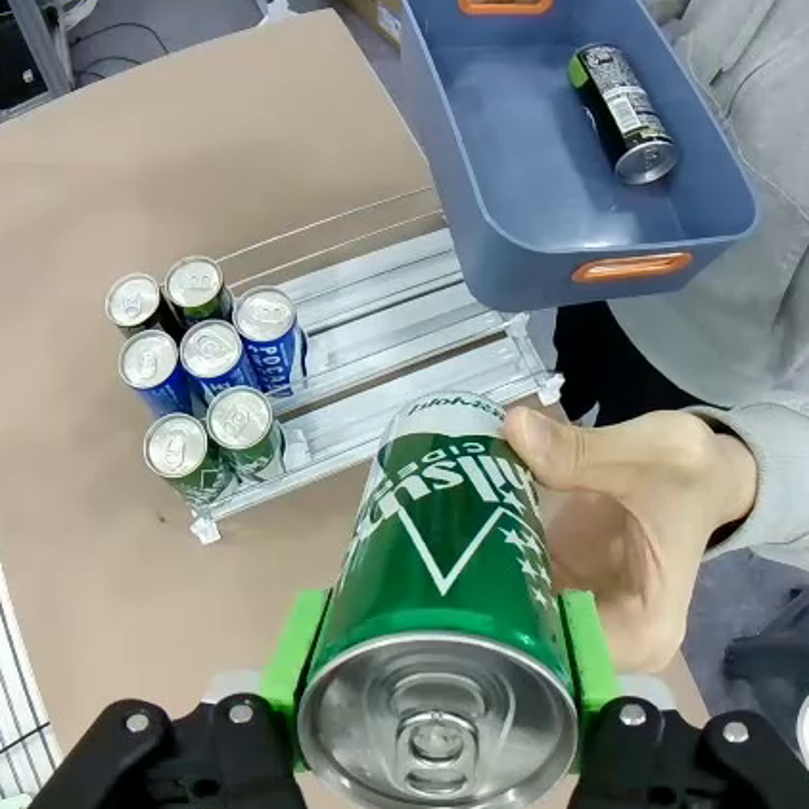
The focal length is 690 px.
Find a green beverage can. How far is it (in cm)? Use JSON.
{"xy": [438, 712], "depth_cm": 10.1}
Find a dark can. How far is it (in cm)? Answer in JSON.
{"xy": [637, 142], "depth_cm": 44.8}
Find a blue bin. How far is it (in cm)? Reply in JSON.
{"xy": [549, 229], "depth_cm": 47.5}
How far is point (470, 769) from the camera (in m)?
0.10
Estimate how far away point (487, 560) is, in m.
0.12
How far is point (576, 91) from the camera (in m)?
0.50
